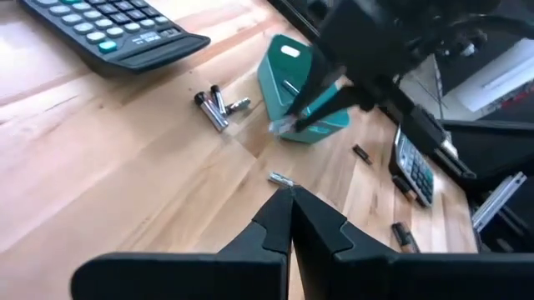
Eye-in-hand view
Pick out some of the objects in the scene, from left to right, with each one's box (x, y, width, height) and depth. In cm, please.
1. black calculator: [18, 0, 192, 76], 25.9 cm
2. battery: [194, 92, 35, 40], 30.8 cm
3. battery: [210, 85, 17, 32], 32.6 cm
4. battery: [225, 98, 26, 18], 34.9 cm
5. teal plastic basket: [258, 35, 92, 108], 42.5 cm
6. battery: [352, 144, 20, 21], 45.1 cm
7. battery: [391, 222, 30, 31], 38.5 cm
8. battery: [392, 175, 25, 27], 46.6 cm

